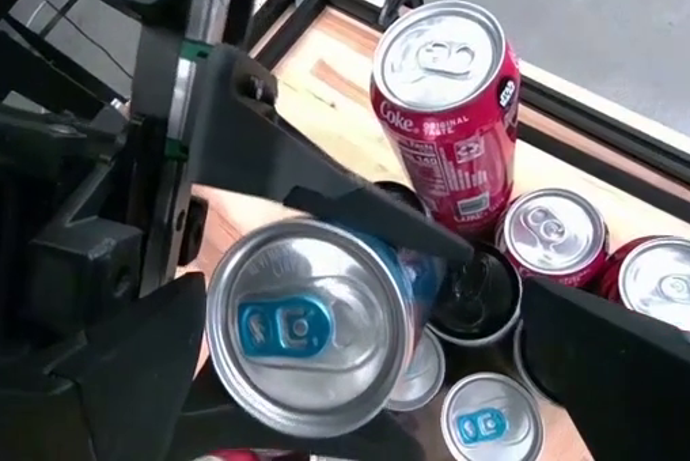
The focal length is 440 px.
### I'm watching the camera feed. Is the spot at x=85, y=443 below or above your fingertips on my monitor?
below

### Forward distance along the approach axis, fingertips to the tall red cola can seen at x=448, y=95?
about 6.7 centimeters

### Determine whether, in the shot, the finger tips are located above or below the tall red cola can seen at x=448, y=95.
below

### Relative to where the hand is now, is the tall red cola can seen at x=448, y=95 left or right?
right

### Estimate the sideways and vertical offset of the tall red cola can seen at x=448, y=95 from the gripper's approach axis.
right by 3.0 centimeters / up by 4.1 centimeters

